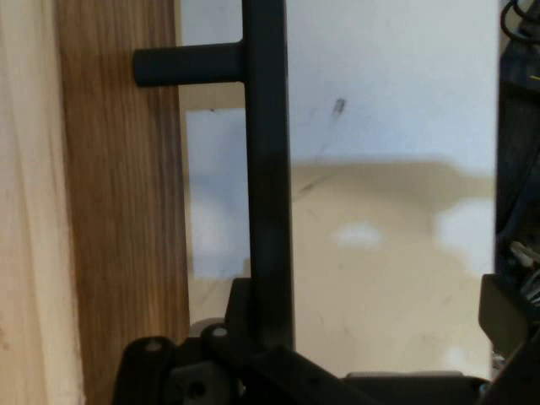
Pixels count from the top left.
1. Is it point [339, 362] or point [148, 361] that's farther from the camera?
point [339, 362]
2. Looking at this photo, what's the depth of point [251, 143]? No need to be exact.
16 cm
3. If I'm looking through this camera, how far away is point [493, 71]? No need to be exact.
23 cm
